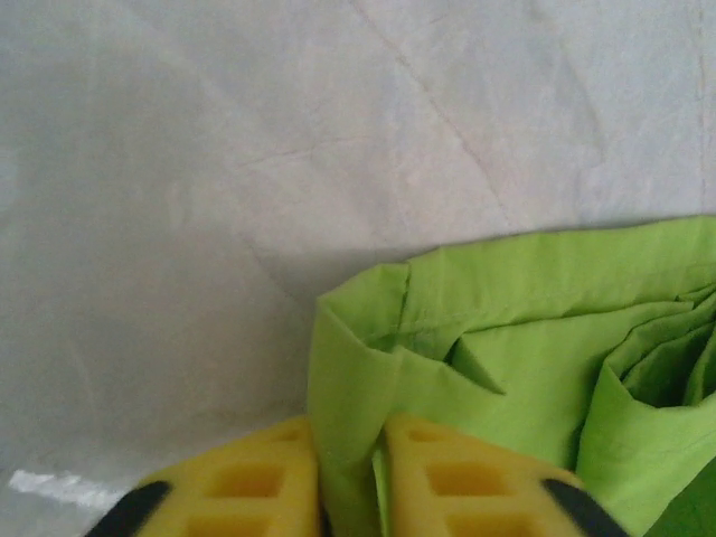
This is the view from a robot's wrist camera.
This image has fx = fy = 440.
> I'd like to know the distance between the surface at [154, 229] and the green fabric seen at [352, 449]. Answer "null" if you can't see it.
51 mm
> the depth at the surface at [290, 269]?
90 mm
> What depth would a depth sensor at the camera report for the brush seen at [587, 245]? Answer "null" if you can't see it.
null
> What distance is the surface at [30, 283] from the camera at?
70 mm
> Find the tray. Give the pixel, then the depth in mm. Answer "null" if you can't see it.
null
